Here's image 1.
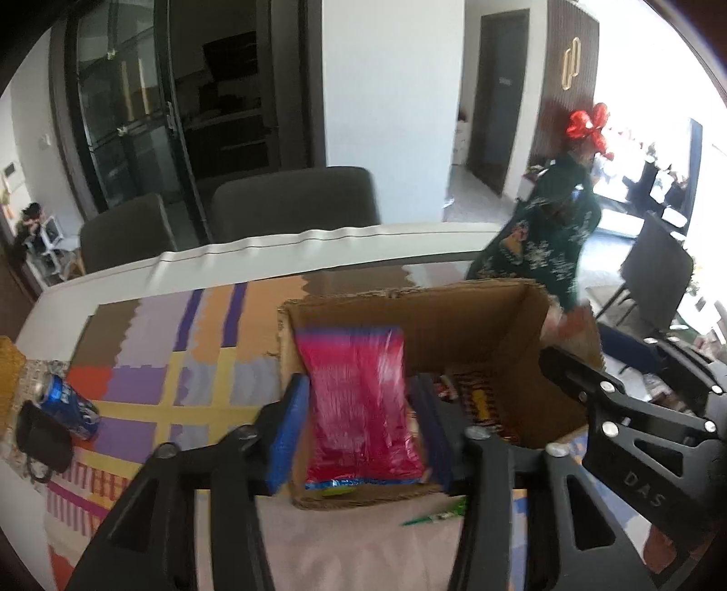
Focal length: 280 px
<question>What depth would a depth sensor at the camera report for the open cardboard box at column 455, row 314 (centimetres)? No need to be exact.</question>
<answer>25 cm.</answer>
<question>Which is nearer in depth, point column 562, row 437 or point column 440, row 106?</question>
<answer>Point column 562, row 437.</answer>
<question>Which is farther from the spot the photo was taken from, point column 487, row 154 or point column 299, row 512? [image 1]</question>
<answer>Point column 487, row 154.</answer>
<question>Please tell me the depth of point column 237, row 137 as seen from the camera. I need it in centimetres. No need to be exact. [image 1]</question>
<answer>245 cm.</answer>
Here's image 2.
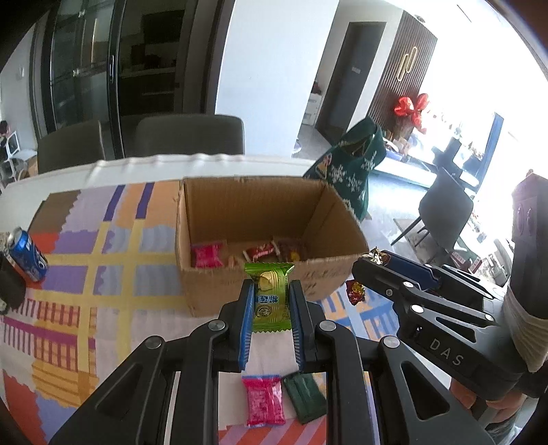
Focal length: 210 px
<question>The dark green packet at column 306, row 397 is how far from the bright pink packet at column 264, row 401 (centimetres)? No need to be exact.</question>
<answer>6 cm.</answer>
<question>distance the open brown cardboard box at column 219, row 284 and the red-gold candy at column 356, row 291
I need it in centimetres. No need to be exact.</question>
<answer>14 cm.</answer>
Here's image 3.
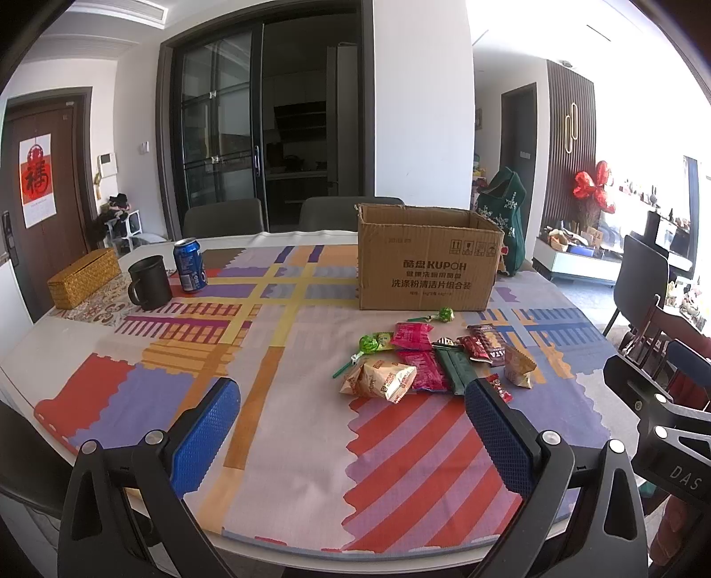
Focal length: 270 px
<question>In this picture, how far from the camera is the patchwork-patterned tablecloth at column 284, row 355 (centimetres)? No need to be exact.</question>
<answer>36 cm.</answer>
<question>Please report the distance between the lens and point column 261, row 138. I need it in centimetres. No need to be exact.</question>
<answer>148 cm.</answer>
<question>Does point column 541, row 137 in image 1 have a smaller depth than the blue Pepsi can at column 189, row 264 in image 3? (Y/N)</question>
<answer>N.</answer>
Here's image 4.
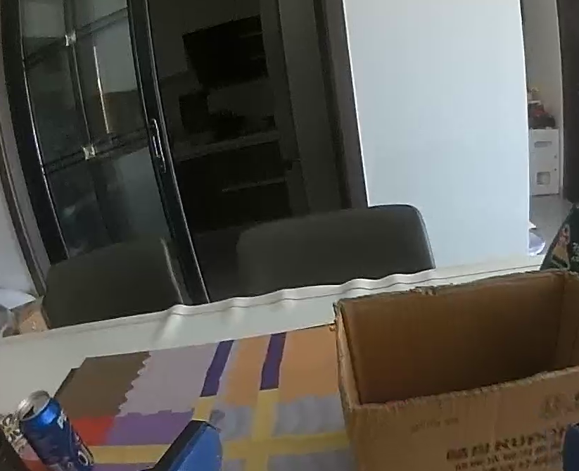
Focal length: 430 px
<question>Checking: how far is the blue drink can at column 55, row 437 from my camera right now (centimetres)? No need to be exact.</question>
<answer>41 cm.</answer>
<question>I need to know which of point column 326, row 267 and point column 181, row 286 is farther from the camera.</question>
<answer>Point column 181, row 286.</answer>
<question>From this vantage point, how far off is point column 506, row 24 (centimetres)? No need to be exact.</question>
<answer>123 cm.</answer>
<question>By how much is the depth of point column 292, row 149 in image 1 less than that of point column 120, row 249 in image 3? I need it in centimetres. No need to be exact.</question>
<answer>36 cm.</answer>
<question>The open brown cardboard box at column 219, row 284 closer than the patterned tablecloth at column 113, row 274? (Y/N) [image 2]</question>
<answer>Y.</answer>
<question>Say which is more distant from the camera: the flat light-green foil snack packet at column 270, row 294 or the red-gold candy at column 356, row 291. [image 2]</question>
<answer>The red-gold candy.</answer>
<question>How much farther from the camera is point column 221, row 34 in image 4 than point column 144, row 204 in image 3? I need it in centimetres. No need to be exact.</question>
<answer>109 cm.</answer>
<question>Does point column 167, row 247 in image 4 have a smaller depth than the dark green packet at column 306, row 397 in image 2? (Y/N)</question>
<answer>N.</answer>
